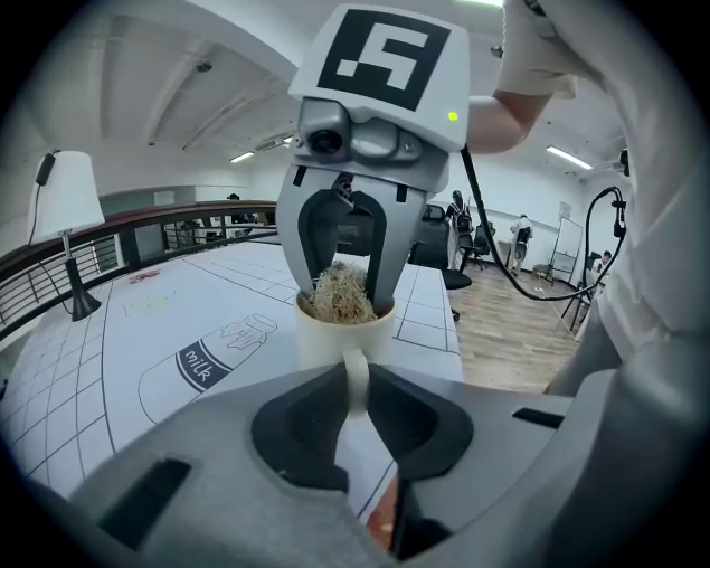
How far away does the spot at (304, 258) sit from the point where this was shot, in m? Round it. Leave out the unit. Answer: 0.12
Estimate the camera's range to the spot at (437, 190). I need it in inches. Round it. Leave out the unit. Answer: 4
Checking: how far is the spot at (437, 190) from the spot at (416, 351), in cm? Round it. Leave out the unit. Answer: 19
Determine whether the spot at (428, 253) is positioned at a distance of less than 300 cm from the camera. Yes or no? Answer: Yes.
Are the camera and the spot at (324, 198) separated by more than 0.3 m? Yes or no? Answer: No.
